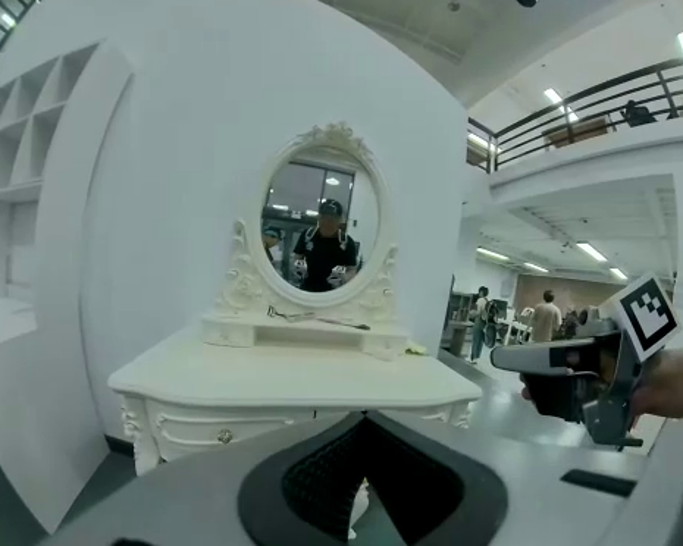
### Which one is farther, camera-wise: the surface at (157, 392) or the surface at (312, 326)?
The surface at (312, 326).

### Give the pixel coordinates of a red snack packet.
I don't see any red snack packet in this image.

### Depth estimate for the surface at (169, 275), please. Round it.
71 centimetres.

